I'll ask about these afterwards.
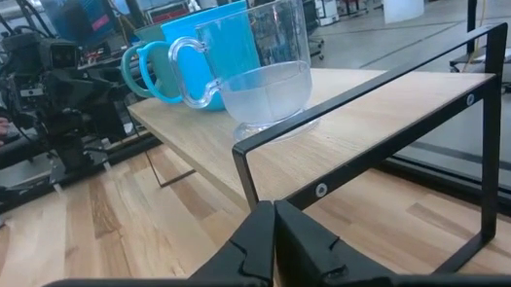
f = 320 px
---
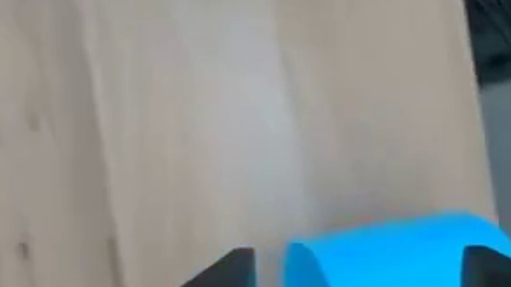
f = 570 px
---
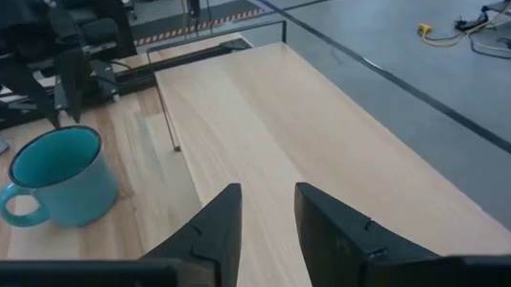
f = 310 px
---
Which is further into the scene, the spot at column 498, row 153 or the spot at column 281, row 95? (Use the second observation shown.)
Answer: spot at column 498, row 153
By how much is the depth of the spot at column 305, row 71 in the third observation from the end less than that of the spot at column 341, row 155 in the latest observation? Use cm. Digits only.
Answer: 6.9
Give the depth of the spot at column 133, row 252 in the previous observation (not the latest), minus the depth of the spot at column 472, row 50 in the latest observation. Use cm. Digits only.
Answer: -226.1
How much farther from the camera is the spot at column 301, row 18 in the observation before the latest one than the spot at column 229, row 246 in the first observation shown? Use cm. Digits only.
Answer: 21.4
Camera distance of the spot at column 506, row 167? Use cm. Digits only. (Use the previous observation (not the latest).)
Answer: 143.3
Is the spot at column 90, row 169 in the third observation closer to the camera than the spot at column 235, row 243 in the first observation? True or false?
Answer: false
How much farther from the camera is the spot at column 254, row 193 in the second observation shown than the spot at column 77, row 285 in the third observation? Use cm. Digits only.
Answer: 23.7
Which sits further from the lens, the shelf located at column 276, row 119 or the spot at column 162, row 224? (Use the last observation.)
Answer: spot at column 162, row 224
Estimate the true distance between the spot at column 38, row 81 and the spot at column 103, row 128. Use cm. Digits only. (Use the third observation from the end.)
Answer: 38.4
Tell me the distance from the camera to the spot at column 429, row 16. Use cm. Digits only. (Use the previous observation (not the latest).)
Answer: 29.9
